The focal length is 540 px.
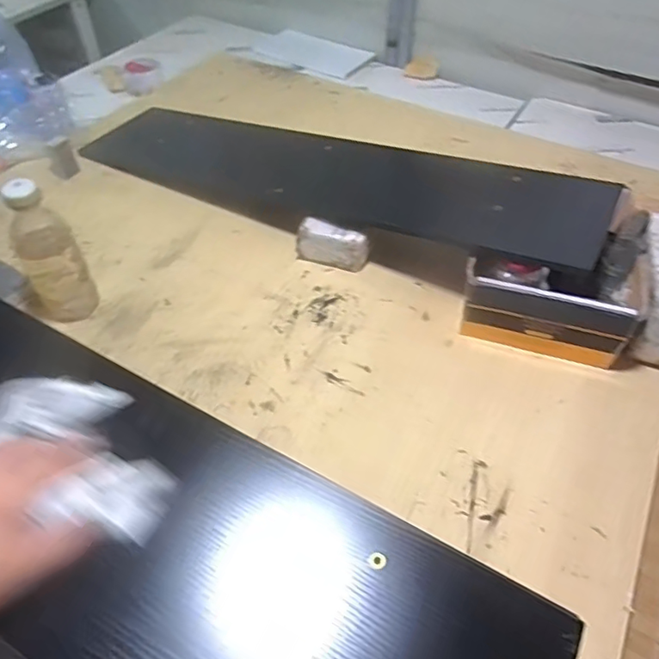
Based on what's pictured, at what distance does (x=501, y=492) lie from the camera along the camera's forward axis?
616 mm

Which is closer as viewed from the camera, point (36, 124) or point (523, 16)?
point (36, 124)

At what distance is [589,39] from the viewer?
4.063 feet

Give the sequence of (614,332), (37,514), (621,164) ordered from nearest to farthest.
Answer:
(37,514) → (614,332) → (621,164)

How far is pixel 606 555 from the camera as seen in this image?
0.57 metres

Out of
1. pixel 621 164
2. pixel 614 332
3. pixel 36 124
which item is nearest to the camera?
pixel 614 332

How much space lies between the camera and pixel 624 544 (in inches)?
22.88

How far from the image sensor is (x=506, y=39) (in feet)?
4.30

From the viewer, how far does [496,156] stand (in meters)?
1.12

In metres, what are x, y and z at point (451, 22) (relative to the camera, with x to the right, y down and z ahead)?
(0.296, -0.745, 1.320)

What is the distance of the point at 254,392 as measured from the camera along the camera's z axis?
0.70 m

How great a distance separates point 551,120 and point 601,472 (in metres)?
0.91

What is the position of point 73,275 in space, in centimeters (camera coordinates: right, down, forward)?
(-34.4, -7.2, 73.1)

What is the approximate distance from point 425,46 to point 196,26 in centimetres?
68.4

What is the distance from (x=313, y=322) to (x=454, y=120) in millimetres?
706

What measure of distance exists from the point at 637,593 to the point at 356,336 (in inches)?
17.17

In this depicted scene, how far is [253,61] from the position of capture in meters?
1.40

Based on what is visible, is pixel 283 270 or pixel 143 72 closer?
pixel 283 270

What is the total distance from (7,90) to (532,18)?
1.15 meters

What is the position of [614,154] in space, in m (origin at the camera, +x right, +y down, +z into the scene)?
(0.621, -0.381, 1.183)

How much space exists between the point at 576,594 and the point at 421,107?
1056mm

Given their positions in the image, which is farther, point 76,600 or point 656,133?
point 656,133

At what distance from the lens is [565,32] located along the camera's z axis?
125.4cm
